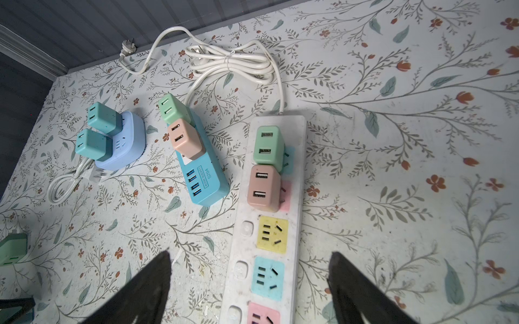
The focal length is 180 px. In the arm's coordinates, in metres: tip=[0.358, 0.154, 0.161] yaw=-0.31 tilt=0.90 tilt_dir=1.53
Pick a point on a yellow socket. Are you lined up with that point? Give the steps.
Yellow socket: at (272, 234)
Where the gripper would land if lowered straight down: (282, 248)
Error right in the image ~ -0.012 m
Error up in the image ~ 0.014 m
Image right, in the arm's axes = (cos(yaw), sin(yaw)) = (cos(-0.31), sin(-0.31)) = (0.952, -0.305)
Image up, in the arm's axes = (-sin(yaw), cos(yaw)) = (0.305, 0.952)
Move = error right * image right + error up * image up = -0.012 * (0.952, -0.305) + 0.014 * (0.305, 0.952) = (-0.007, 0.017) m
Target = tip + move = (0.358, 0.154) + (-0.007, 0.017) = (0.351, 0.171) m
Length of the move = sqrt((-0.007)**2 + 0.017**2) = 0.018 m
Lined up (within 0.02 m)? 0.018 < 0.02, so yes
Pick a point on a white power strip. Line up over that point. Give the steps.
White power strip: at (296, 213)
Where the gripper would land if lowered straight down: (282, 248)
Error right in the image ~ 0.017 m
Error up in the image ~ 0.034 m
Image right, in the arm's axes = (cos(yaw), sin(yaw)) = (cos(-0.31), sin(-0.31)) = (0.952, -0.305)
Image up, in the arm's axes = (-sin(yaw), cos(yaw)) = (0.305, 0.952)
Move = error right * image right + error up * image up = 0.017 * (0.952, -0.305) + 0.034 * (0.305, 0.952) = (0.027, 0.027) m
Target = tip + move = (0.358, 0.154) + (0.027, 0.027) = (0.385, 0.181) m
Length of the move = sqrt(0.027**2 + 0.027**2) = 0.038 m
Lined up already (within 0.02 m)? 0.038 >= 0.02, so no
